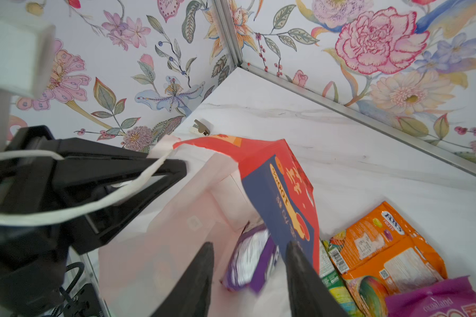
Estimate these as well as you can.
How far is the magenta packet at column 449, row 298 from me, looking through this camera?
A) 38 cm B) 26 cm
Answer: B
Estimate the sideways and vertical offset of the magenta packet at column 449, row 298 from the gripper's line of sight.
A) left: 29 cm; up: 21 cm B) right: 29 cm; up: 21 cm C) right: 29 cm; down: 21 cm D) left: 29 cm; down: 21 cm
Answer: C
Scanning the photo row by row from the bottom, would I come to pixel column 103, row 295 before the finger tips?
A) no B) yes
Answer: B
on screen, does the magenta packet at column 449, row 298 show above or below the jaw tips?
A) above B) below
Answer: B
